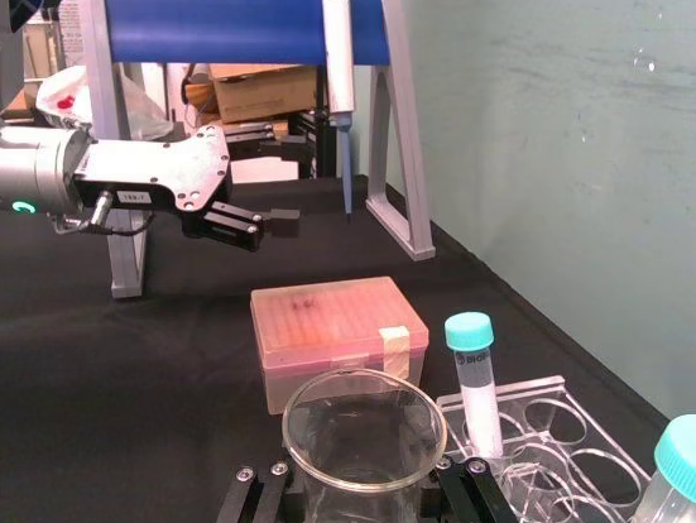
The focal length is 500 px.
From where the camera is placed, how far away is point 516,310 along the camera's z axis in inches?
18.74

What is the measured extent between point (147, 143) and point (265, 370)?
17.6 centimetres

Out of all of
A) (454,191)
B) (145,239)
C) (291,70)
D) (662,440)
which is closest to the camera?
(662,440)

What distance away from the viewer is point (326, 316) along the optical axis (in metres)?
0.363

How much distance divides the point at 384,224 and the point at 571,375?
0.302 m

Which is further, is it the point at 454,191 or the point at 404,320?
the point at 454,191

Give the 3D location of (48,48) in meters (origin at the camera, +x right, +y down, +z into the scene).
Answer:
(-1.075, -0.766, 1.739)

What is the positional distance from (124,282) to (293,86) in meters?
1.443

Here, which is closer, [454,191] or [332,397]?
[332,397]

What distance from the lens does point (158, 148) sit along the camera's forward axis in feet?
1.100

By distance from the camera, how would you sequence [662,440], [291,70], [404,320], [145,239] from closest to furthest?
[662,440] < [404,320] < [145,239] < [291,70]

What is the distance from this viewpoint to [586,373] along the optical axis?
1.300 feet

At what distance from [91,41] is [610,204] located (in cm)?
65.6

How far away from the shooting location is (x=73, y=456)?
306 mm

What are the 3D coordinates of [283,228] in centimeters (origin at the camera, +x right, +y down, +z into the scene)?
(-4.1, -2.1, 31.3)

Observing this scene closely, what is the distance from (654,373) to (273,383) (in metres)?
0.570

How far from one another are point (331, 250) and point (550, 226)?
1.414 ft

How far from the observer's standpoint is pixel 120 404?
0.346 metres

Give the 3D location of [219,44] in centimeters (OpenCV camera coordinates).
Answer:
(-11.9, -20.0, 45.1)

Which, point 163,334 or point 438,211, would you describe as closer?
point 163,334

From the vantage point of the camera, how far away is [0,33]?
0.247 m

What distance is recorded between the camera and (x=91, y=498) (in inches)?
11.12

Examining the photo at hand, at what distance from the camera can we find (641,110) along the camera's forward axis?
0.631 meters
